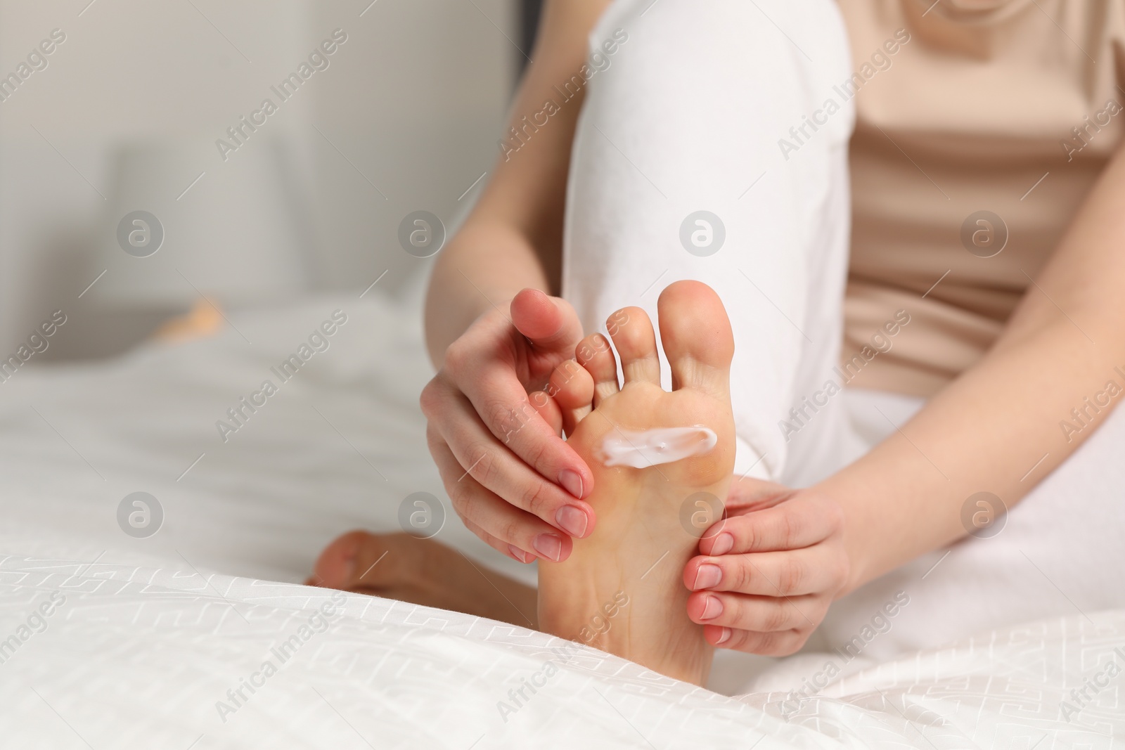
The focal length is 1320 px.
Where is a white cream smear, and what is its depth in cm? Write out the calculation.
Position in the image: (655, 445)
Endpoints: (601, 452), (718, 438)
Size in pixels = sqrt((718 - 601)**2 + (452 - 438)**2) = 118 px
Real size ~ 6.0 cm
Depth = focal length * real size / size in pixels = 1320 * 6.0 / 118 = 67.1 cm
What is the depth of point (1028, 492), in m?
0.84
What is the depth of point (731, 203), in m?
0.77
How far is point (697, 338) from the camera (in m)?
0.67
